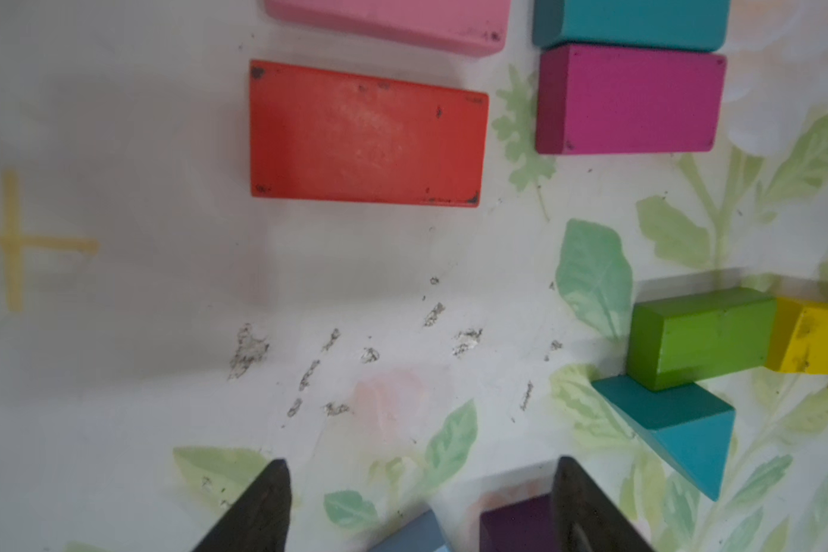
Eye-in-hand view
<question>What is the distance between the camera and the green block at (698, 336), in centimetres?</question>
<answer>That's 15.5 cm.</answer>
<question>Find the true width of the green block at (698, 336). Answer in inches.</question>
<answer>The green block at (698, 336): about 1.2 in.</answer>
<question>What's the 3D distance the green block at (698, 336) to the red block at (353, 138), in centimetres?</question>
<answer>Roughly 14.7 cm in a straight line.</answer>
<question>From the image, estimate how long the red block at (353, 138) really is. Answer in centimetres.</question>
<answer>Maybe 6.0 cm.</answer>
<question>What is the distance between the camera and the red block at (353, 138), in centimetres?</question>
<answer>The red block at (353, 138) sits about 10.2 cm away.</answer>
